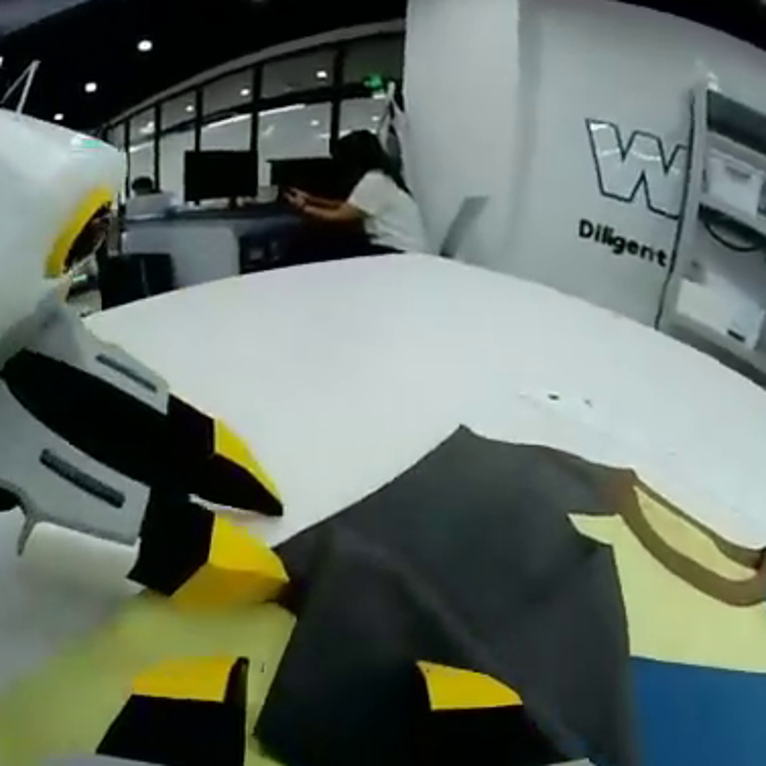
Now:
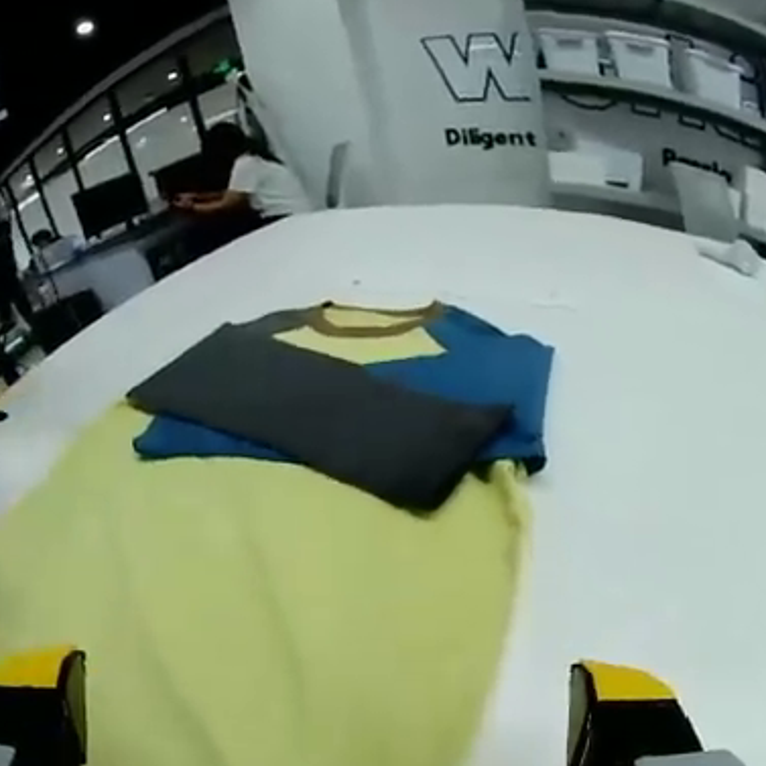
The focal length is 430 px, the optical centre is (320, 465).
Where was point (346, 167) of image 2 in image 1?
[475, 223]
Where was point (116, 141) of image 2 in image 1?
[247, 119]
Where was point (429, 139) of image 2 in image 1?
[562, 223]
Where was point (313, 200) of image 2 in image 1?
[429, 243]
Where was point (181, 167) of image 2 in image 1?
[303, 165]
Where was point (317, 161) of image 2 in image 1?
[445, 206]
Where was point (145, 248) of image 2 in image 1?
[241, 233]
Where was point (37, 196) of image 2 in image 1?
[152, 144]
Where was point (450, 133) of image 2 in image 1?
[584, 224]
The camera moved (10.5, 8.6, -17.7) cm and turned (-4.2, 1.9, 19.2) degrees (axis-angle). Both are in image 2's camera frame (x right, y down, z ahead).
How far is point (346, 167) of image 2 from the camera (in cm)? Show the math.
Match in image 1: (475, 223)
Lens distortion: too large to triangulate
Depth by eye ≈ 189.0 cm
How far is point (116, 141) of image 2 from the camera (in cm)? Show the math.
Match in image 1: (247, 119)
Lens distortion: too large to triangulate
Depth by eye ≈ 302.0 cm
